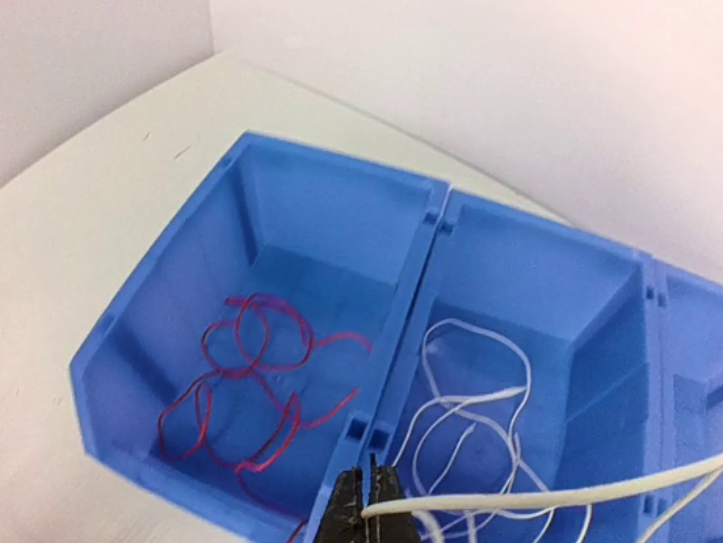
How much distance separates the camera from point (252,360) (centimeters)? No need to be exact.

32 centimeters

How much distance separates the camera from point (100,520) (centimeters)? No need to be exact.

24 centimeters

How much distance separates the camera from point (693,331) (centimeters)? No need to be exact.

29 centimeters

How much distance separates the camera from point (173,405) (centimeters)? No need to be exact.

29 centimeters

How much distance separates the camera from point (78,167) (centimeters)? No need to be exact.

44 centimeters

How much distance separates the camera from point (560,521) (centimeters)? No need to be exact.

25 centimeters

